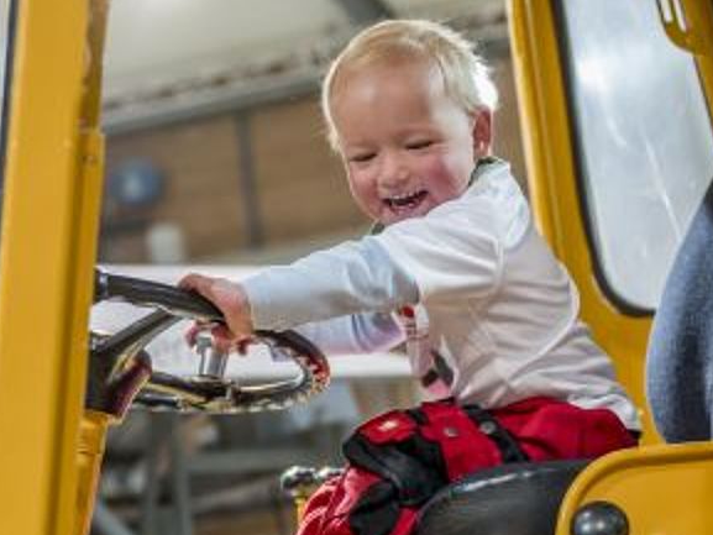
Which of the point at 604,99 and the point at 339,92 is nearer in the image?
the point at 339,92

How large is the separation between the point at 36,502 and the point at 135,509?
352 inches

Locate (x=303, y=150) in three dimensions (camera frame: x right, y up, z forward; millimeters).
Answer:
(-273, 602, 9065)

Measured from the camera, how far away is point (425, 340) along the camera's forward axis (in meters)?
2.45

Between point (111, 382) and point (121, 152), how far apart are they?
7.35m

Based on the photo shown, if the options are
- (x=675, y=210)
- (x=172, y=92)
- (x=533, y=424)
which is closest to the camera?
(x=533, y=424)

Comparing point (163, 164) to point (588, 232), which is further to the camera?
point (163, 164)

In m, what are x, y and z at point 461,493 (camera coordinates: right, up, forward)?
(0.12, -0.26, 2.02)

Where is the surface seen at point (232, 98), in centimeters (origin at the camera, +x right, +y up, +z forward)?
(-61, 83, 868)

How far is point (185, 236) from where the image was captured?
9212 millimetres

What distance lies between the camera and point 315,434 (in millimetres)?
9679

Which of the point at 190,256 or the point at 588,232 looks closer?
the point at 588,232

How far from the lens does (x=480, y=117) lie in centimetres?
250

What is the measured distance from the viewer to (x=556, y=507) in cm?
200

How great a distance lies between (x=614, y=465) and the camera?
1820 mm

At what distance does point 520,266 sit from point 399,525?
412 millimetres

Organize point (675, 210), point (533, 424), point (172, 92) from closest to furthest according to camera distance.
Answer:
point (533, 424), point (675, 210), point (172, 92)

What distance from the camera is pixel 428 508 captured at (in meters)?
2.07

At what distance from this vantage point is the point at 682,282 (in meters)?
2.52

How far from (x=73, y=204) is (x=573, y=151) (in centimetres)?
166

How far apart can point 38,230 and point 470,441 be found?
778 millimetres

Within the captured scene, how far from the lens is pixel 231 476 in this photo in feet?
34.4

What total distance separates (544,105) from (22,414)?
1.76m
